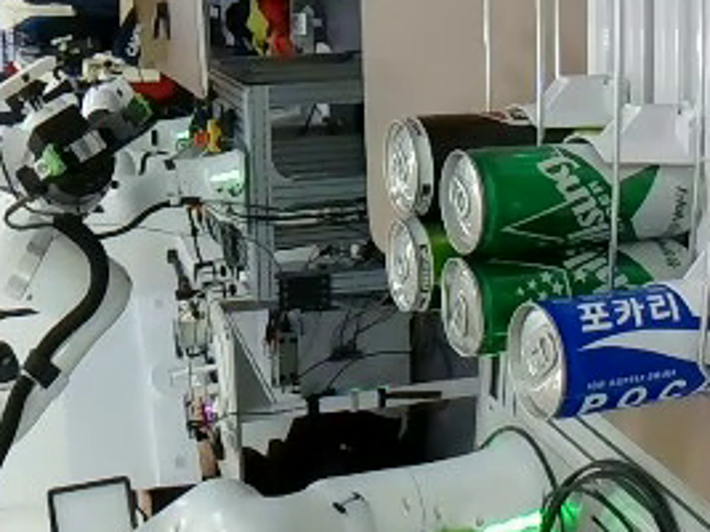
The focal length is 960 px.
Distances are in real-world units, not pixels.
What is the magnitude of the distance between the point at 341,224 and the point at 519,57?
2374 mm

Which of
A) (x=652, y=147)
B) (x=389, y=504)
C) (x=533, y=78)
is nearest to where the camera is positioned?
(x=652, y=147)

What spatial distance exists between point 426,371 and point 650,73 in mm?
3125

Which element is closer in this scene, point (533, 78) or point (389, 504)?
point (533, 78)

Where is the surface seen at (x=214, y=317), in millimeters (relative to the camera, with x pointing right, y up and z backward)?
(-427, -157, -2899)

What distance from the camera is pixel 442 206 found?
50.7 centimetres

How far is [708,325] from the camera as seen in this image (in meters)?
0.42

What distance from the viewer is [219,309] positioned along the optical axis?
9.396 feet

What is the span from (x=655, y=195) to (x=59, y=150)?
0.59 m

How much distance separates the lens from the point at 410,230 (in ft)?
1.79

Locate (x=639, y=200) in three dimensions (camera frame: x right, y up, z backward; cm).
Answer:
(14.9, 3.4, -48.7)

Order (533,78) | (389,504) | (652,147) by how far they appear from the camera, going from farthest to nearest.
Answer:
(389,504) > (533,78) > (652,147)

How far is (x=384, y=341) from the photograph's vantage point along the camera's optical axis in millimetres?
3753

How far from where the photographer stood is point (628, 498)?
878mm

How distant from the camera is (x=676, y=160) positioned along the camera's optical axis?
0.49 m

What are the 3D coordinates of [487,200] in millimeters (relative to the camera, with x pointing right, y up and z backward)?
(64, 31, -459)

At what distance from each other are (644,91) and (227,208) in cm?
223.1

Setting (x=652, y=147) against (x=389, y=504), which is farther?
(x=389, y=504)

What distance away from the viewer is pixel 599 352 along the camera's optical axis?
398 millimetres

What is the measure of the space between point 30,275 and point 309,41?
288.7 cm

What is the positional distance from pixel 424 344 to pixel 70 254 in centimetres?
269.6

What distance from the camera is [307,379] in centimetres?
370.3
